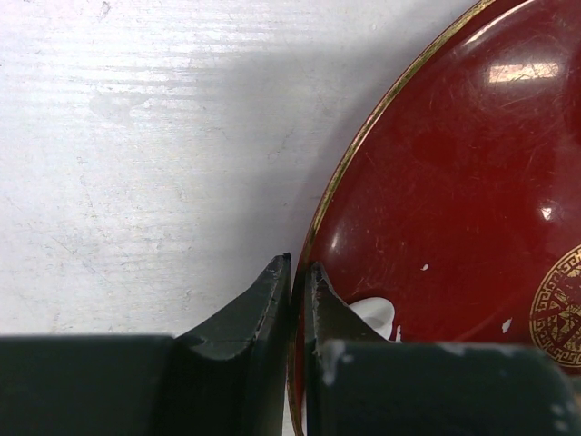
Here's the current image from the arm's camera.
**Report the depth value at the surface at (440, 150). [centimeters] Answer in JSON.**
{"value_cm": 14.8}

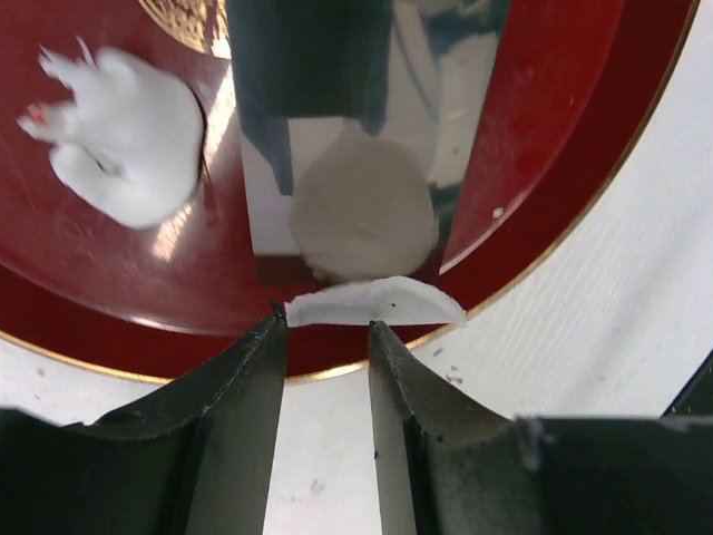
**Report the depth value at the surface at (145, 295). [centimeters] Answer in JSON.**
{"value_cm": 18.3}

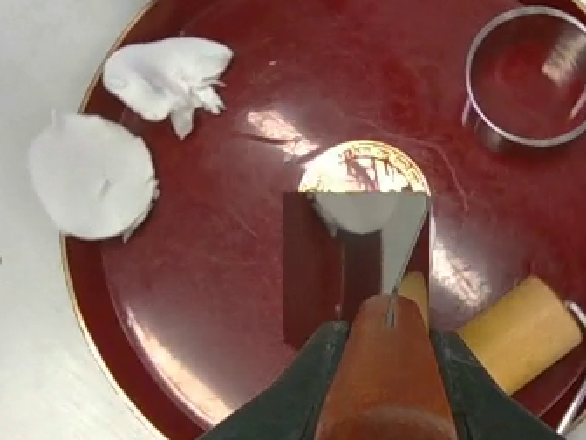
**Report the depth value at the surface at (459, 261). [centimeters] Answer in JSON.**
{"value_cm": 38.4}

